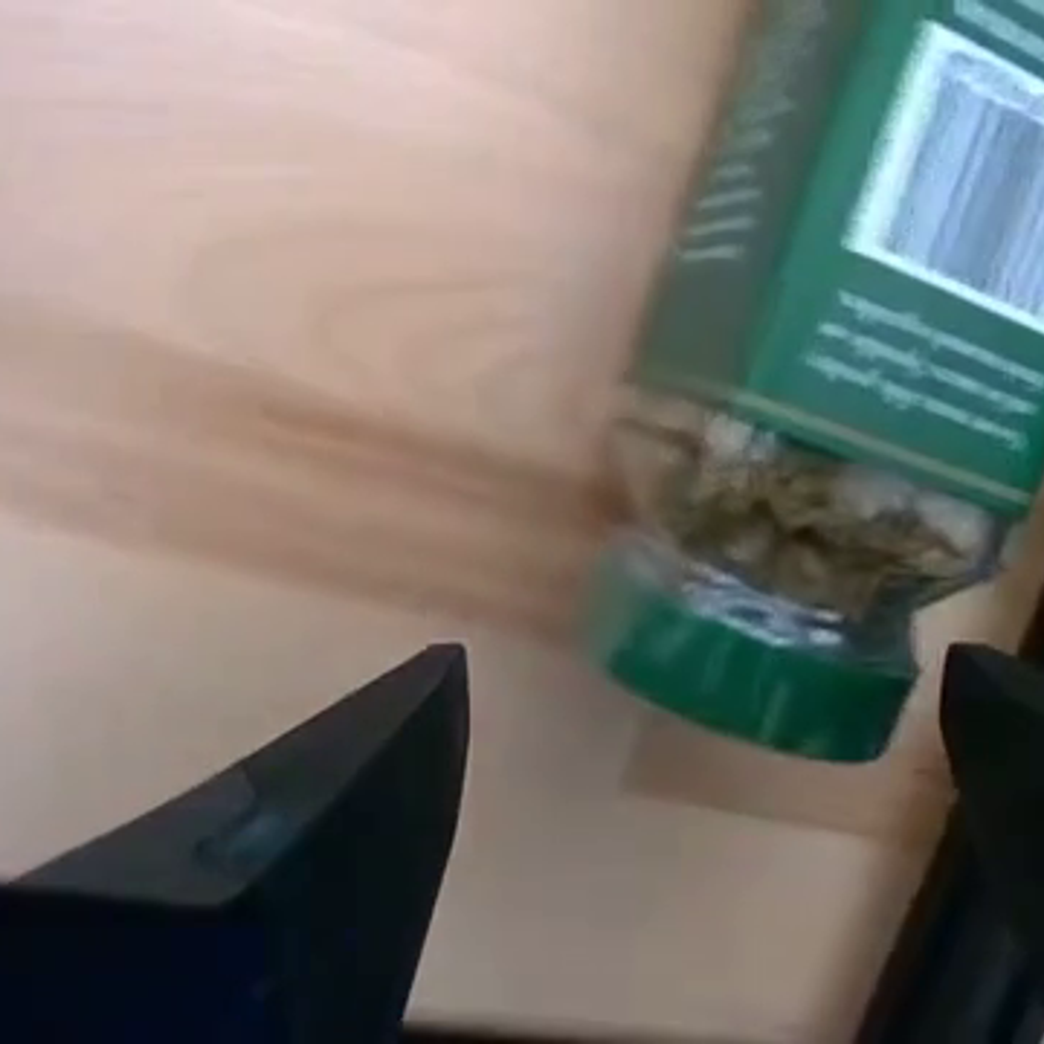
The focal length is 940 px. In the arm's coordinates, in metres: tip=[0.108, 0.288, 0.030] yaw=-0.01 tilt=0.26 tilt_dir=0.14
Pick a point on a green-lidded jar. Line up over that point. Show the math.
Green-lidded jar: pixel (897, 320)
Where the gripper would land: (721, 676)
Error right in the picture ≈ 0.017 m
Error up in the picture ≈ 0.041 m
Picture right, in the arm's axes = (cos(yaw), sin(yaw)) = (cos(-0.01), sin(-0.01)) = (1.000, -0.010)
Picture up, in the arm's axes = (-sin(yaw), cos(yaw)) = (0.010, 1.000)
Move = error right * picture right + error up * picture up = 0.017 * (1.000, -0.010) + 0.041 * (0.010, 1.000) = (0.017, 0.041) m
Goal = tip + move = (0.108, 0.288) + (0.017, 0.041) = (0.125, 0.329) m
Length of the move = sqrt(0.017^2 + 0.041^2) = 0.044 m
Lined up before moving (within 0.02 m)? 0.044 >= 0.02, so no
